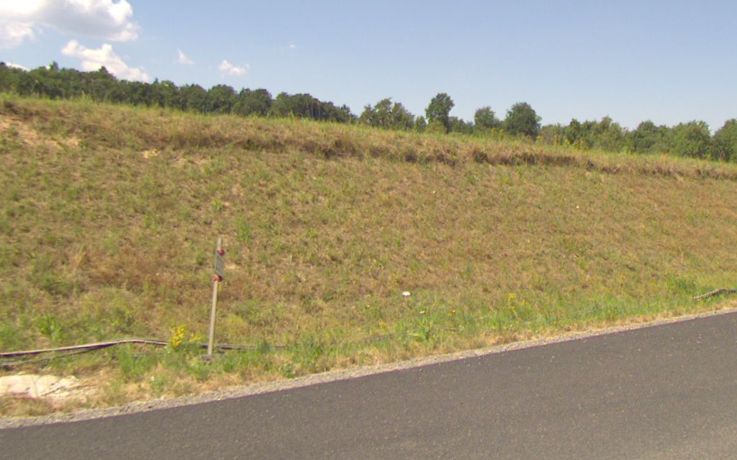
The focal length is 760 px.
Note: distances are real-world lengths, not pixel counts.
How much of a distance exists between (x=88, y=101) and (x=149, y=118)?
1.06 meters

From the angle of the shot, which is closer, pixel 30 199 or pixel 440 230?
pixel 30 199

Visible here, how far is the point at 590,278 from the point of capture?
14.6m

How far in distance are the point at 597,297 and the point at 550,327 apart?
7.72ft

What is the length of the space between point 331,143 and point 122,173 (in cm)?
452

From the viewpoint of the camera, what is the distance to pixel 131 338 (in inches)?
336

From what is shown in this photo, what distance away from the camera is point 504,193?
16.7m

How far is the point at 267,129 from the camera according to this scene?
14974 mm

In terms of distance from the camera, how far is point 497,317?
10.3 m

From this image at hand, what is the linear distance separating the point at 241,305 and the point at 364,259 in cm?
270

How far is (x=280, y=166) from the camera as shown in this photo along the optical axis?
1397 centimetres

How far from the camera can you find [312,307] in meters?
10.8

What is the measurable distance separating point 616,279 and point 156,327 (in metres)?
9.27

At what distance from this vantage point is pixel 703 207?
836 inches

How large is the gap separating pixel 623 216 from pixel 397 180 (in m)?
6.48

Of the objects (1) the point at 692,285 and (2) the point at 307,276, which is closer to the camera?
(2) the point at 307,276

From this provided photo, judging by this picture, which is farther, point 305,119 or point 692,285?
point 305,119

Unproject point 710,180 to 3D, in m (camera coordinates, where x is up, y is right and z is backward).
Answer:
(1.52, 11.05, -23.70)

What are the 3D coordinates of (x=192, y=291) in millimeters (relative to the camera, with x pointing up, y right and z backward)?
(-789, -2349, -10388)

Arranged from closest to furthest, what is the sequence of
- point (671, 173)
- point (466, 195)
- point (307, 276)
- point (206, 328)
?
point (206, 328) < point (307, 276) < point (466, 195) < point (671, 173)

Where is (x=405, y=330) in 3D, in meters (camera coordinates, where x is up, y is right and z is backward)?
(-1.28, 0.51, -9.96)

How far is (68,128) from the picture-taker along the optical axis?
42.0 ft

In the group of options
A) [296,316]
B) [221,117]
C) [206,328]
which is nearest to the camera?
[206,328]
